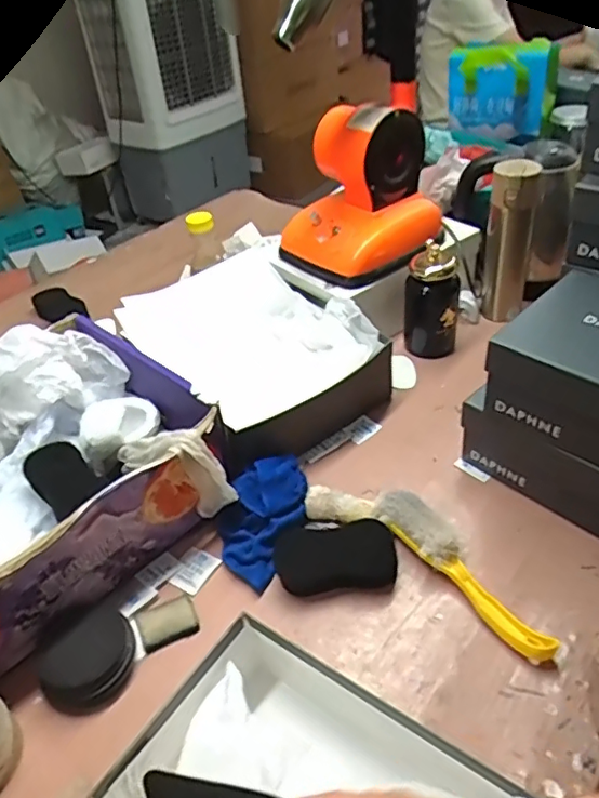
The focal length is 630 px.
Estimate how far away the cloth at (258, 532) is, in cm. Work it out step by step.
Opposite edges: (293, 457), (231, 572)
True size parallel to the image plane ≈ 15.0 cm
Size in the image = sqrt((293 - 231)^2 + (572 - 457)^2) = 131 px
Depth = focal length * true size / size in the image = 630 * 15.0 / 131 = 72.1 cm
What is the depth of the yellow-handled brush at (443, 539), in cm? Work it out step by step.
Opposite edges: (385, 493), (554, 662)
True size parallel to the image plane ≈ 24.4 cm
Size in the image = sqrt((554 - 385)^2 + (662 - 493)^2) = 239 px
Depth = focal length * true size / size in the image = 630 * 24.4 / 239 = 64.3 cm
